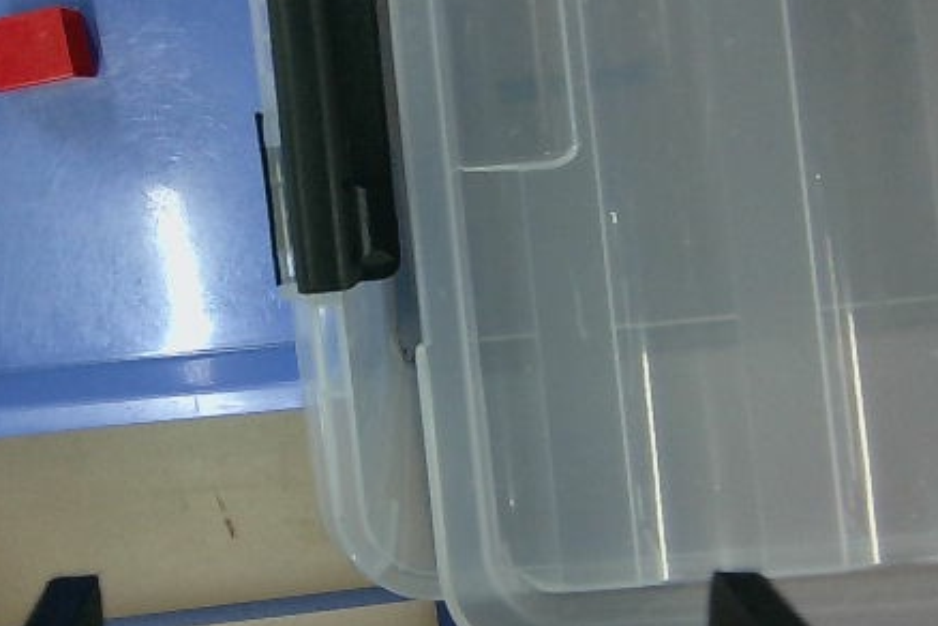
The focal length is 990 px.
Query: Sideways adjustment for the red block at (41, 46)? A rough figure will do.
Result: Best guess: 14 centimeters left.
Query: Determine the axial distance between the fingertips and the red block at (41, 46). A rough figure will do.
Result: Around 29 centimeters forward.
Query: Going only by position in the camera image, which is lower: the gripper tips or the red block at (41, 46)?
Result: In the camera image, the gripper tips appear lower than the red block at (41, 46).
